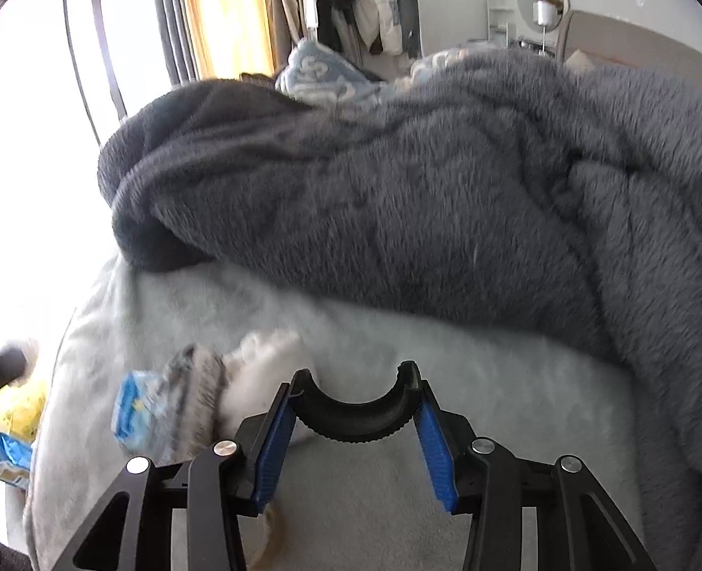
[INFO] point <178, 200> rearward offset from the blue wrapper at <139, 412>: 54 millimeters
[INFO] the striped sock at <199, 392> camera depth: 126 millimeters
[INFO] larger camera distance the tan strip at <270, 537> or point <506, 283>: point <506, 283>
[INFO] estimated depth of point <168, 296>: 252 millimeters
